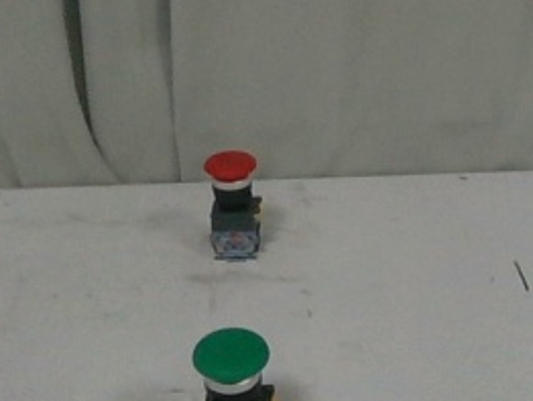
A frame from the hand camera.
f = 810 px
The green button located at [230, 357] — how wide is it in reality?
37 mm
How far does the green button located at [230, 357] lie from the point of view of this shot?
401 mm
